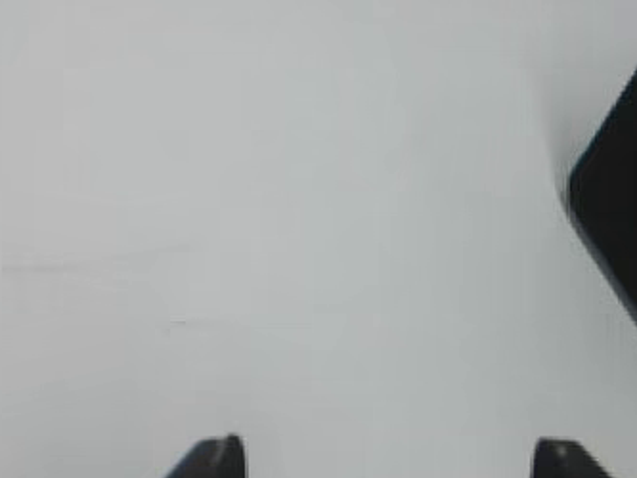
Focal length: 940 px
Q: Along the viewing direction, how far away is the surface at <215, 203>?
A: 503 mm
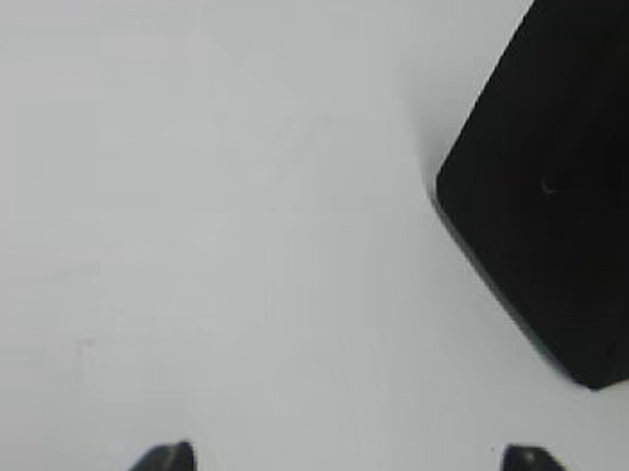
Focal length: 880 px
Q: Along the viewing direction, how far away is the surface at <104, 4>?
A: 652 mm
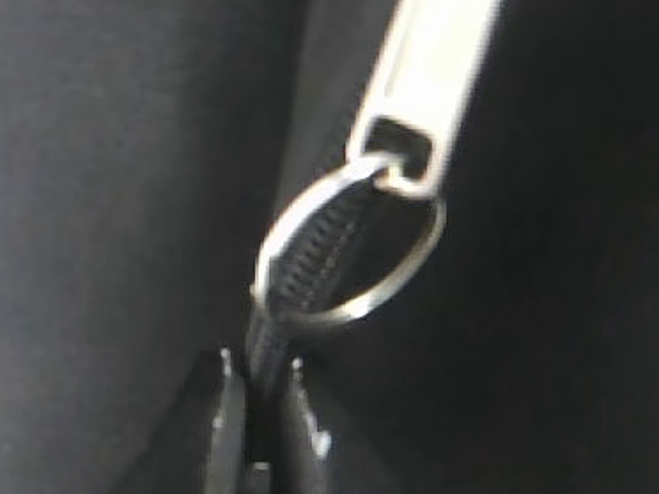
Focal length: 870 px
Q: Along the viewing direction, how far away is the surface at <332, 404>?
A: 103 mm
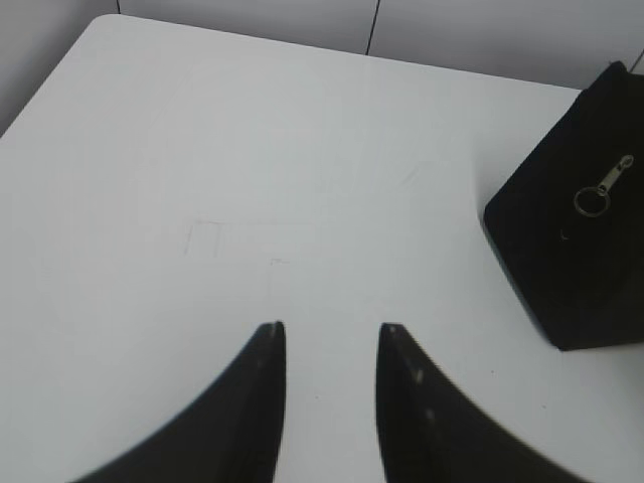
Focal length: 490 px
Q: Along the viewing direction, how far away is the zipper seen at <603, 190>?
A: 355 mm
